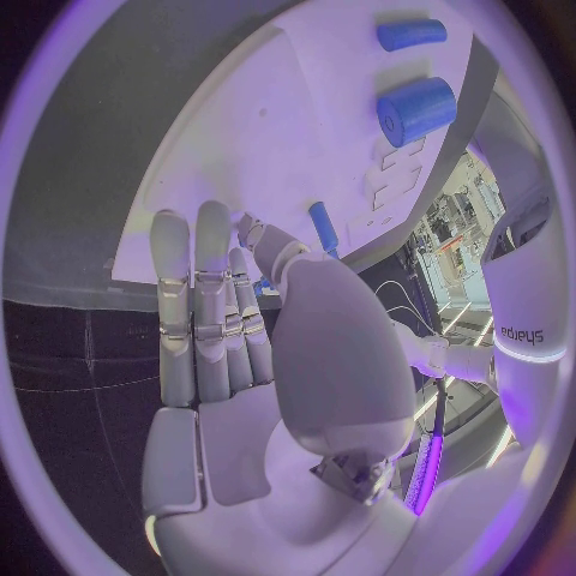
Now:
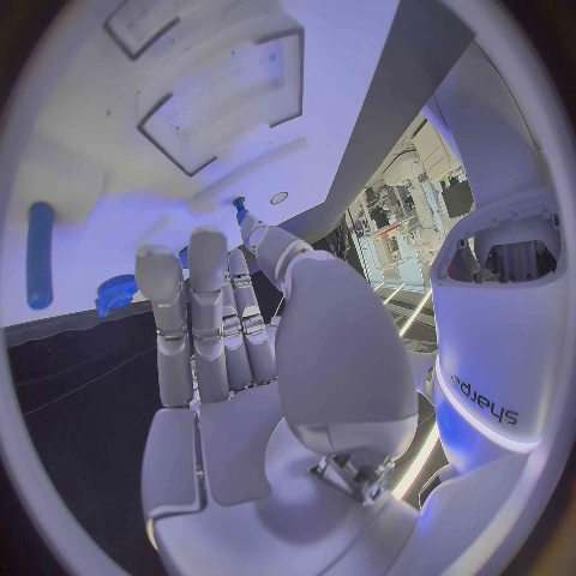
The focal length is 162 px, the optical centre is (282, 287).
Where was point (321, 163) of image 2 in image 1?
[408, 199]
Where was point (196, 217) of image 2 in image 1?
[347, 230]
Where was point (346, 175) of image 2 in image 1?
[419, 202]
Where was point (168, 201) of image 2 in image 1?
[344, 218]
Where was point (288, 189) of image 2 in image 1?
[390, 214]
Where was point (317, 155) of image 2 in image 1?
[408, 195]
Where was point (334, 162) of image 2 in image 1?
[414, 196]
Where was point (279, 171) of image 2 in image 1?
[391, 205]
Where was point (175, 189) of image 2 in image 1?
[351, 212]
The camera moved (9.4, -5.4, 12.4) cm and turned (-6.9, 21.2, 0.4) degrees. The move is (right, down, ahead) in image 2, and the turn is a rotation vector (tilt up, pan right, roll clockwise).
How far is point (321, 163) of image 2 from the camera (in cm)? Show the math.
Match in image 1: (408, 199)
Lens distortion: too large to triangulate
Depth ≈ 15.5 cm
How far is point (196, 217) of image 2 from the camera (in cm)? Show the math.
Match in image 1: (347, 230)
Lens distortion: too large to triangulate
Depth ≈ 13.8 cm
